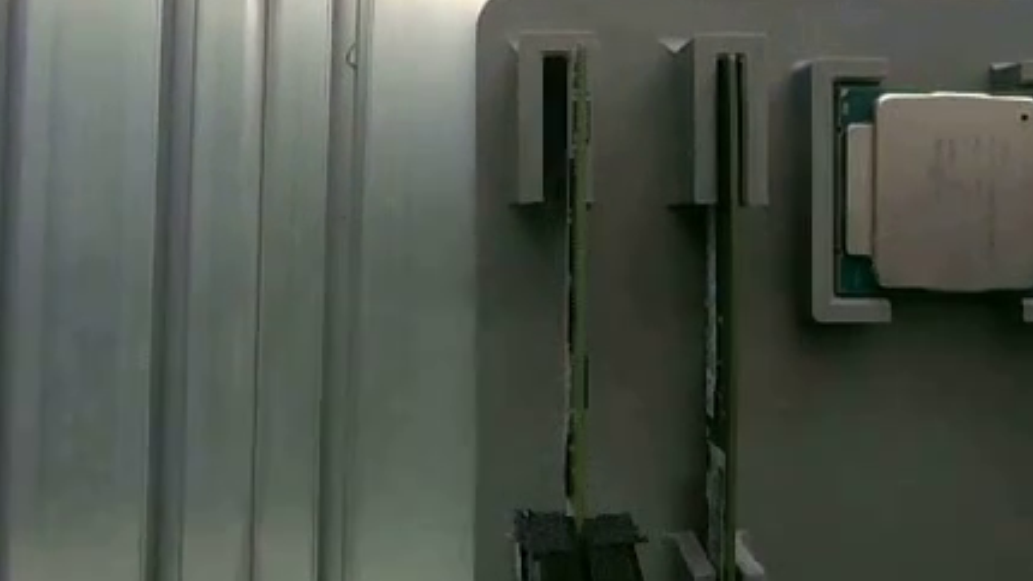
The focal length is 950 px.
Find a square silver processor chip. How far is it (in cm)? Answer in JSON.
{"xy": [957, 226], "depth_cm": 20.2}
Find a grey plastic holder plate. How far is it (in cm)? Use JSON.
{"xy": [947, 454], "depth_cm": 21.5}
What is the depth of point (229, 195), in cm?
22.1
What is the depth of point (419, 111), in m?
0.220
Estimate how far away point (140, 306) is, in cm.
21.8
